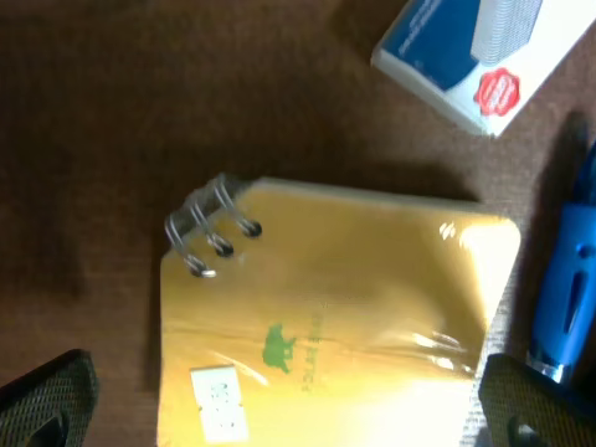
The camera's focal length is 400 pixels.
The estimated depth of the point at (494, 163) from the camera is 9.9 cm.
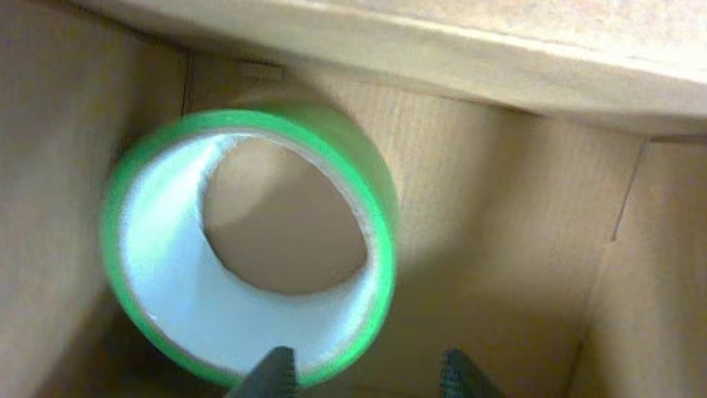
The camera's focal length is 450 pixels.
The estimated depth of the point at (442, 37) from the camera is 8.1 cm.
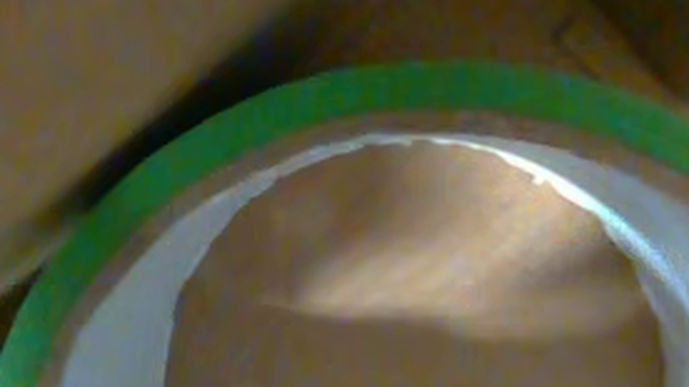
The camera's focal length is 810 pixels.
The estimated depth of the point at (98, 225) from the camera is 7.7 cm.
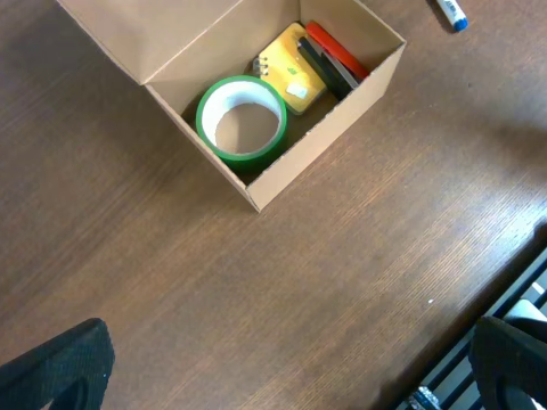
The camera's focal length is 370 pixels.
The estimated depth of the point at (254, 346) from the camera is 37.5 cm.
